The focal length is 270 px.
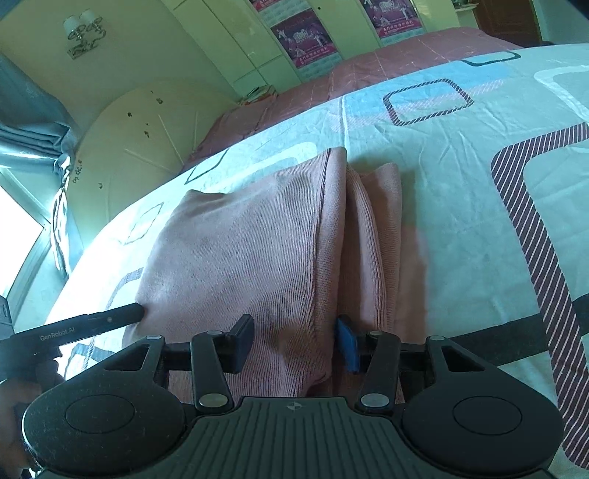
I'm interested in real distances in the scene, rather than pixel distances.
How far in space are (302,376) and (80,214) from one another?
1.219 meters

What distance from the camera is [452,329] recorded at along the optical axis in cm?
13.4

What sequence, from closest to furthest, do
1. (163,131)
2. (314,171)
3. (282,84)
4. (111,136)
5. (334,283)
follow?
(334,283), (314,171), (111,136), (163,131), (282,84)

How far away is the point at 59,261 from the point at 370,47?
7.923 ft

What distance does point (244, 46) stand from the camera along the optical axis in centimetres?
177.5

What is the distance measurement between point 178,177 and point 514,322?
25.57 inches

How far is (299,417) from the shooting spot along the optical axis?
5.2 cm

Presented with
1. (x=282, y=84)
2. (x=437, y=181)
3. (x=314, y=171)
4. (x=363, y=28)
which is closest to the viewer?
(x=437, y=181)

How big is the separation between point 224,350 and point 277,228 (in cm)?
12.8

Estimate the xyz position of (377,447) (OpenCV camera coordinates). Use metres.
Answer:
(0.016, 0.037, 0.042)

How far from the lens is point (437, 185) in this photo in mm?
198

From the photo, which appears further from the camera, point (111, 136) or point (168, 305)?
point (111, 136)

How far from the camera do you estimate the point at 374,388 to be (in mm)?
62

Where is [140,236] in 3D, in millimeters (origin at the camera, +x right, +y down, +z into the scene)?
(-308, -36, 487)

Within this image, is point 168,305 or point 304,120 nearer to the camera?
point 168,305

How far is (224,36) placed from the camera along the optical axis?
1691 millimetres

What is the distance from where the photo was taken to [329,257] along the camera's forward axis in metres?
0.171

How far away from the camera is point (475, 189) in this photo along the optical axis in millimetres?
176

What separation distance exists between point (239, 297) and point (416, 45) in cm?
159.8

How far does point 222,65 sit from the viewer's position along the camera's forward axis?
1.925 m

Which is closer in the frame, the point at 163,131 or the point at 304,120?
the point at 304,120

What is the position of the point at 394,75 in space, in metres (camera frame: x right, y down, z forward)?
(0.402, -0.729, 0.898)

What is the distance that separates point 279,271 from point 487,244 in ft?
0.466
